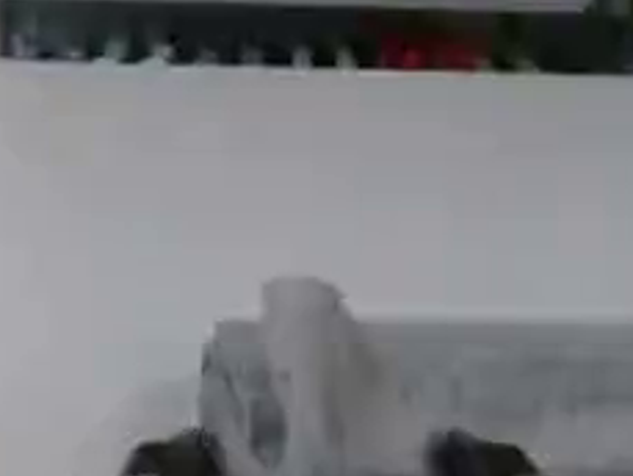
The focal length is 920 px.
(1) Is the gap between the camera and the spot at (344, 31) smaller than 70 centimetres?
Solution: no
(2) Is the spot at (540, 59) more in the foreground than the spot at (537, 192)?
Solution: no
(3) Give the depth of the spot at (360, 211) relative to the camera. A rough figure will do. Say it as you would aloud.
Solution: thirty-nine centimetres
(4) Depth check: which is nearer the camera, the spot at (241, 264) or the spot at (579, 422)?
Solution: the spot at (579, 422)
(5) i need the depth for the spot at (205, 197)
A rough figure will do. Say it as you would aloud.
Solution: thirty-nine centimetres
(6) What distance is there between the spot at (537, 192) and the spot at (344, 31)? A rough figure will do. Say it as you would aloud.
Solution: one hundred fifteen centimetres
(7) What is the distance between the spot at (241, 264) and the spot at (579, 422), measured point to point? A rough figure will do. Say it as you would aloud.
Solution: fourteen centimetres
